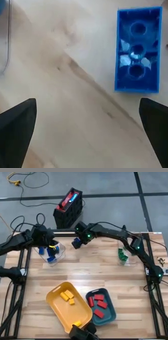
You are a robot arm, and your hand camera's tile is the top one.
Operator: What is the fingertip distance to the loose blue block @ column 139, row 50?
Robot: 5.9 centimeters
